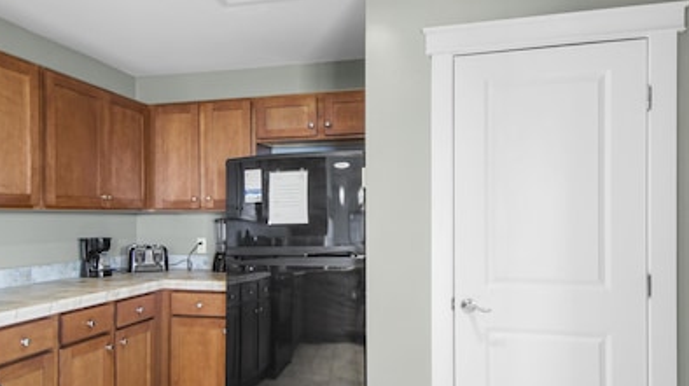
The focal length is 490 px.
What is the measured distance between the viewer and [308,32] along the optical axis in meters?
2.88

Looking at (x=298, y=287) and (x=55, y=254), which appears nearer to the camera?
(x=298, y=287)

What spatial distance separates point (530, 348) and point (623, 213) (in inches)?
26.5

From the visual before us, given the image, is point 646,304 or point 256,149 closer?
point 646,304

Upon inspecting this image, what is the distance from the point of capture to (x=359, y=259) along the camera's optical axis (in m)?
2.52

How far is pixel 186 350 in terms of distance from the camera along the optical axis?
3.08 meters

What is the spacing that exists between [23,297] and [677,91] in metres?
3.07

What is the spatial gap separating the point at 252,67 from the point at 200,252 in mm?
1453

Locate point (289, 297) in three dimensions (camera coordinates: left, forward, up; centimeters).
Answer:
(30, 259, -56)

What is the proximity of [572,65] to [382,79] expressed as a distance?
2.64 ft

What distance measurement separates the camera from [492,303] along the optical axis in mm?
2097

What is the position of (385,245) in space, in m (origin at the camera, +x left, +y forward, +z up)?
(-0.19, 2.22, -0.24)

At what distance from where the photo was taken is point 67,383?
93.1 inches

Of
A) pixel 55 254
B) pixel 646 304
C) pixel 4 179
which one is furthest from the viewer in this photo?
pixel 55 254

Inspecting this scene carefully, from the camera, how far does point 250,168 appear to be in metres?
2.74

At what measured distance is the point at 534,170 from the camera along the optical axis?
2.07 m

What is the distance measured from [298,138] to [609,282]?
2.09 meters

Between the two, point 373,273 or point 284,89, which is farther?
point 284,89

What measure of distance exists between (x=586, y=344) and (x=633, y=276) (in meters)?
0.34

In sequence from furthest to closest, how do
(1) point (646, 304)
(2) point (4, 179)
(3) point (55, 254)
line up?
(3) point (55, 254) > (2) point (4, 179) > (1) point (646, 304)

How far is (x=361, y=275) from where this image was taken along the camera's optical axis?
8.24 ft

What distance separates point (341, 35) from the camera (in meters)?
2.96

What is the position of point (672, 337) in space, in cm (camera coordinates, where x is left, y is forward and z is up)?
(-130, 192, -57)
